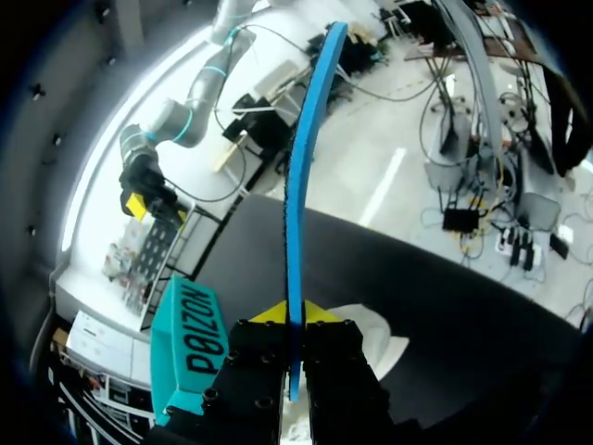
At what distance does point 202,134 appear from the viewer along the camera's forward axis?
1.501 ft

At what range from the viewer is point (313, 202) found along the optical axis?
182.1 centimetres

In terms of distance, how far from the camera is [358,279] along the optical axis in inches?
11.50

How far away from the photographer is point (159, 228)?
84.30 inches

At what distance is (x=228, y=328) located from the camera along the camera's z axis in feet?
1.498

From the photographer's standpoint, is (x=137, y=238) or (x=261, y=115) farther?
(x=137, y=238)

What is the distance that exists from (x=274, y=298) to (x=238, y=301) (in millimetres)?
147

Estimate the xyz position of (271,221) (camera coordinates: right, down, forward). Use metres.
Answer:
(-0.077, -0.021, 0.569)

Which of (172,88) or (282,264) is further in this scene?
(172,88)

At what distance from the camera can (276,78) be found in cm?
268.6

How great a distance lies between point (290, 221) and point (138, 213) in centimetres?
25.9

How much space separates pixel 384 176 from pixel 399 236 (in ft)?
1.832

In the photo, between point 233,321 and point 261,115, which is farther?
point 261,115

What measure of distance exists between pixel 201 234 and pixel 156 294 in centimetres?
143.9

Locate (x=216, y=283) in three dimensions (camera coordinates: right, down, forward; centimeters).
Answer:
(-29.0, 19.5, 63.2)

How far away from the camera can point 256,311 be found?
0.414 meters

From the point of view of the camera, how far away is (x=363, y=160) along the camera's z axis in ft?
5.325

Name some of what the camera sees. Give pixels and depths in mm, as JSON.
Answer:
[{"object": "insole", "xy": [298, 185], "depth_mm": 77}, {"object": "shoe", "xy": [372, 331], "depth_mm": 164}]
